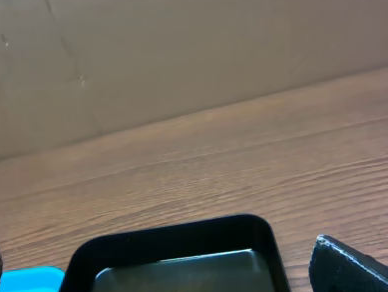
Measured from the camera, the spot at pixel x=90, y=182 sits behind the black tray near x=177, y=239 by 182 millimetres.
The camera is separated from the spot at pixel x=150, y=270 by 321 millimetres.
From the viewpoint of this photo, the spot at pixel x=6, y=147 is 642 millimetres away.
Of the spot at pixel x=339, y=173 and the spot at pixel x=266, y=110, the camera is closer to the spot at pixel x=339, y=173.
The black tray near x=177, y=239 and the spot at pixel x=150, y=270 sit about 42 millimetres from each other.
